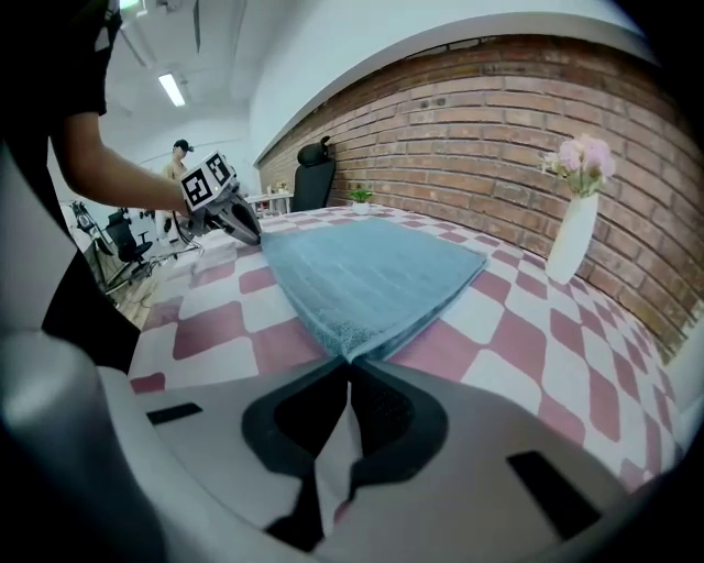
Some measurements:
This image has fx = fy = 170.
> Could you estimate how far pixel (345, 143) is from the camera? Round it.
approximately 0.83 metres
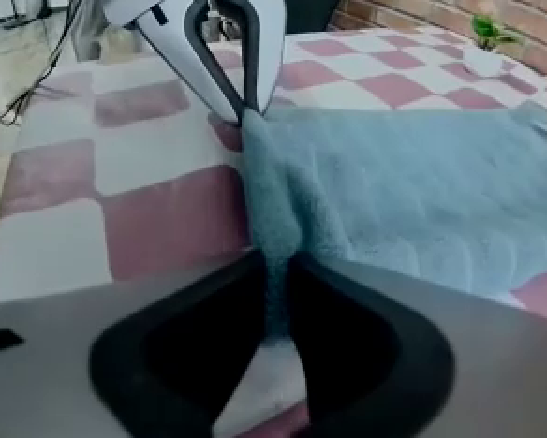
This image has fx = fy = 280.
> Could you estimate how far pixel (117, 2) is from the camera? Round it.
approximately 0.13 metres
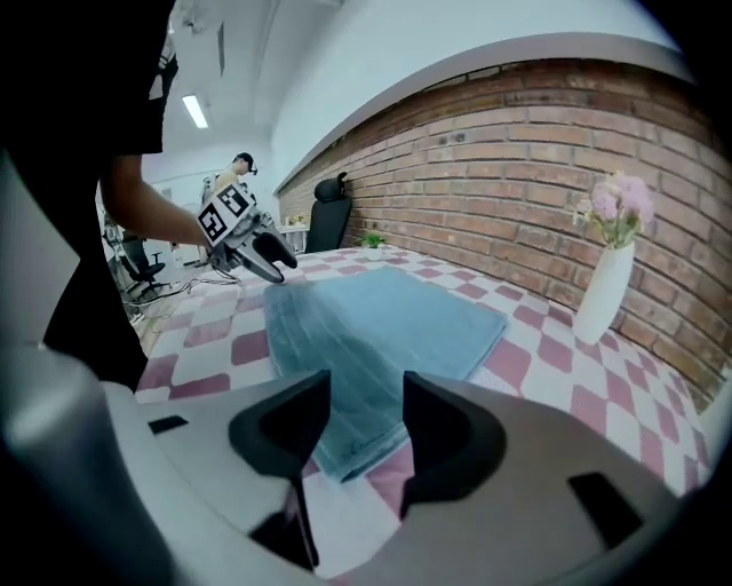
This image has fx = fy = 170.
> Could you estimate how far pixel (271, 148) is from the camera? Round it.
approximately 2.86 metres
